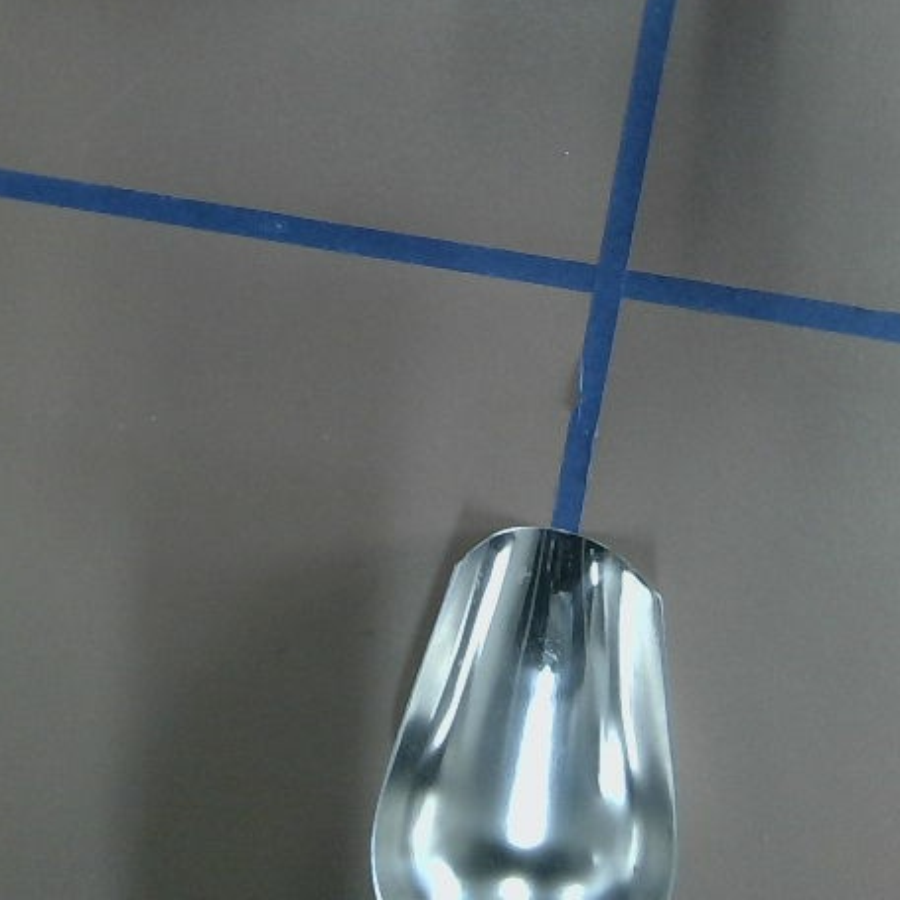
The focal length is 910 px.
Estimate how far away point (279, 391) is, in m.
0.33
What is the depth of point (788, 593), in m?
0.32
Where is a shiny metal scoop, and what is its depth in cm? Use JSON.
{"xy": [529, 776], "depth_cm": 29.7}
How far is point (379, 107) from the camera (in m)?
0.32
